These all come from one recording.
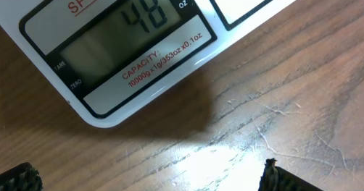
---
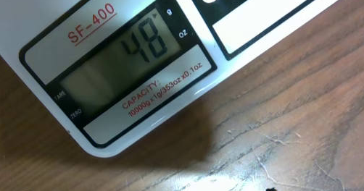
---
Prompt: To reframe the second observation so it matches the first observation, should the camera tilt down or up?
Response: down

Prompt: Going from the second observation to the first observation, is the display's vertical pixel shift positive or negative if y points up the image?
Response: positive

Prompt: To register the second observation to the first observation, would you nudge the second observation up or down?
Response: up

